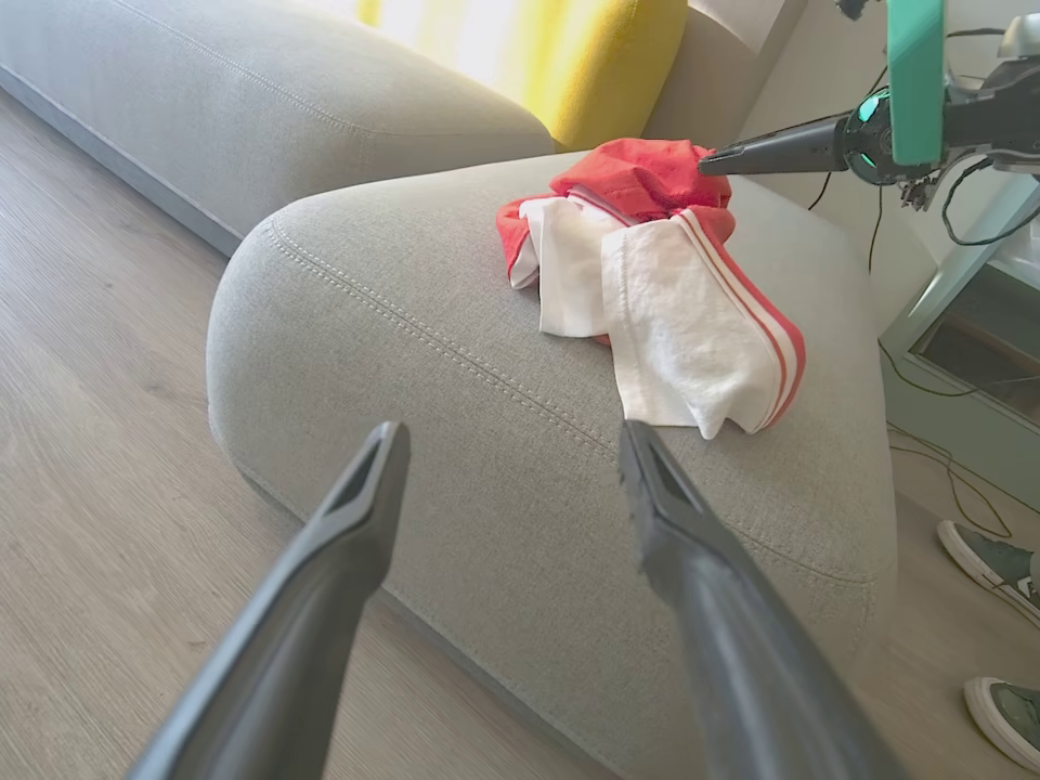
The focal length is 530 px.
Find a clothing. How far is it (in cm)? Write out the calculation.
Pixel: (614, 239)
Opposite edges: (575, 163), (739, 425)
Span in pixels = √((739 - 575)² + (425 - 163)²) = 309 px
True span ≈ 21.0 cm
Depth = focal length · true span / span in pixels = 530 · 21.0 / 309 = 36.0 cm
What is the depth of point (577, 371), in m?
0.340
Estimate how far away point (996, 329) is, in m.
1.075
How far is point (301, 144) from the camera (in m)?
0.644
